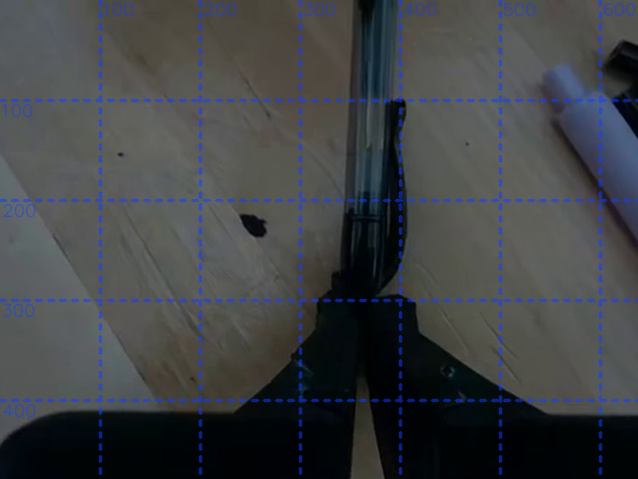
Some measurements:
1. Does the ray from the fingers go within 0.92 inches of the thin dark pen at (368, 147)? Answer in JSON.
{"estimate": false}
